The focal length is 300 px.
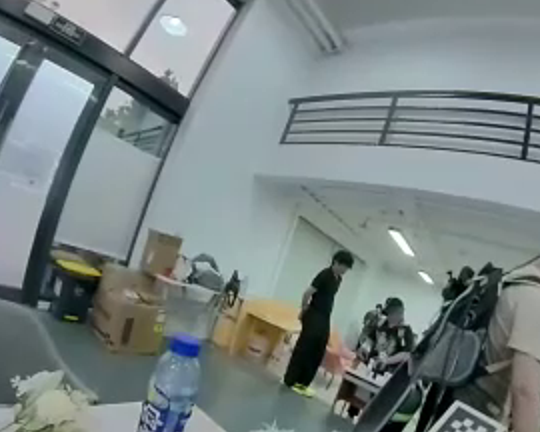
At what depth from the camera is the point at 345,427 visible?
2.337 m

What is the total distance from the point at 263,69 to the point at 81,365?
4.139 meters

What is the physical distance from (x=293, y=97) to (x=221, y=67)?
4.373ft

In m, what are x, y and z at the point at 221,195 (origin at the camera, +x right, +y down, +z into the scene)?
(-0.640, -0.283, 4.028)

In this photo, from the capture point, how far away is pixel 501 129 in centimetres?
267.6

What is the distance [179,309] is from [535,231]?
13.739 feet

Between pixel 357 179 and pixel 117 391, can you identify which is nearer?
pixel 117 391

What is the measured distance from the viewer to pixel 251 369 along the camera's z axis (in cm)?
332.1

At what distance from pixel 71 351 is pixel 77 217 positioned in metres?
1.497

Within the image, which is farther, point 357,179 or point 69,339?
point 357,179

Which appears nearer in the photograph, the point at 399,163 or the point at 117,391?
the point at 117,391

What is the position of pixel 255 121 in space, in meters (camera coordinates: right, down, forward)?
(-0.214, -1.326, 4.283)

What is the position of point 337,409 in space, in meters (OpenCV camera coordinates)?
(0.713, 2.068, 2.746)

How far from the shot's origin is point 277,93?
14.736ft

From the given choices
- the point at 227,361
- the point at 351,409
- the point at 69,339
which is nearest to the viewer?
the point at 69,339

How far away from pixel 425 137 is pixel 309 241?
300.6cm

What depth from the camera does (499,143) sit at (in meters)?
2.633

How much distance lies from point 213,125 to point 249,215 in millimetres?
1319

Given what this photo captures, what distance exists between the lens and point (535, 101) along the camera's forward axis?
2508 millimetres

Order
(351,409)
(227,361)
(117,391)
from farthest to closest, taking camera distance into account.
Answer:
(227,361)
(351,409)
(117,391)

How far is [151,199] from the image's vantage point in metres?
3.632

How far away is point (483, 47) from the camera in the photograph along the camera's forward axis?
3.193 meters

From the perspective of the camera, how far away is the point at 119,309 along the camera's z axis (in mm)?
2455
